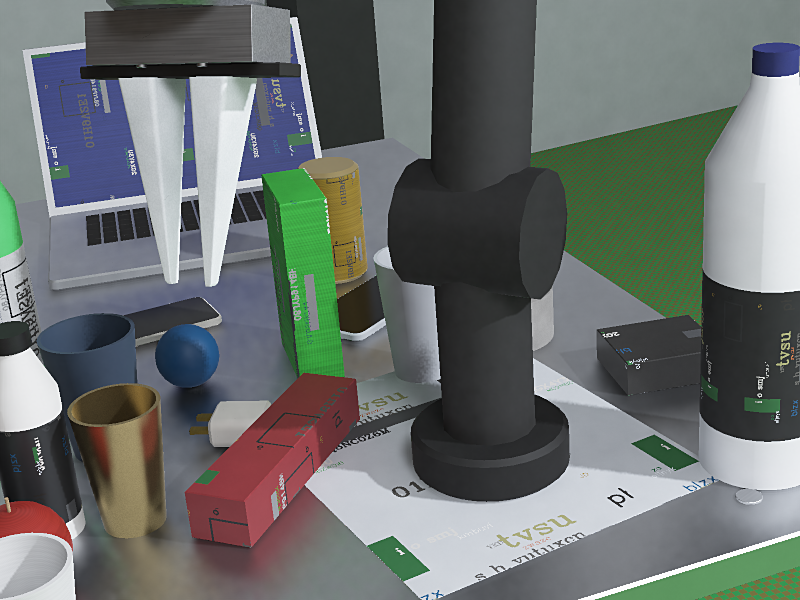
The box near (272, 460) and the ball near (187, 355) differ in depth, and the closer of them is the box.
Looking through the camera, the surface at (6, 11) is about 328.0 centimetres away.
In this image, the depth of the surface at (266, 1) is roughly 359.7 centimetres.
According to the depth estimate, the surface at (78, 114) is 159.9 centimetres from the camera.
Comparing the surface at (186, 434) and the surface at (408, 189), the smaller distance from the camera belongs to the surface at (408, 189).
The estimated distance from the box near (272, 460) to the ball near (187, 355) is 21.1 centimetres.
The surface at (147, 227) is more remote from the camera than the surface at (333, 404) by 50.8 centimetres.
